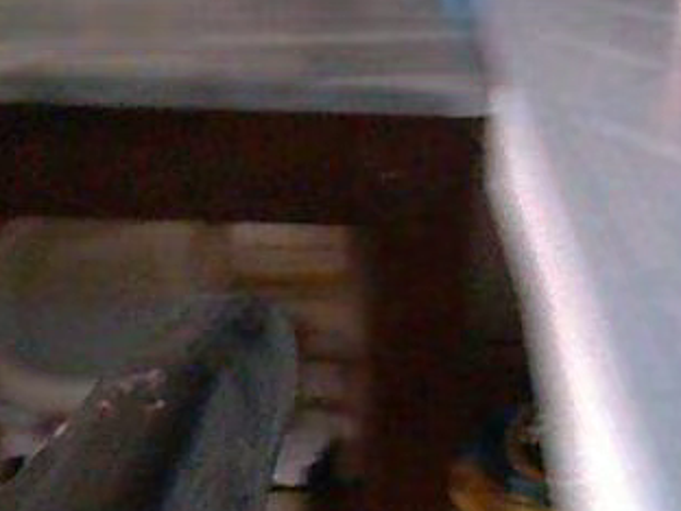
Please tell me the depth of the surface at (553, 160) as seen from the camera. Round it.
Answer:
about 36 cm
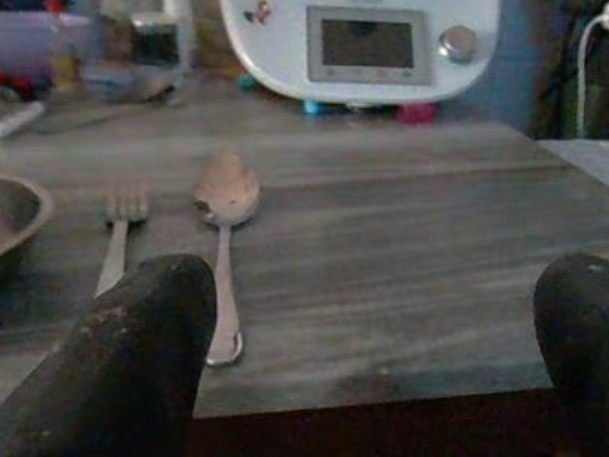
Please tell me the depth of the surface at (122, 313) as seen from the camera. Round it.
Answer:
about 8 cm
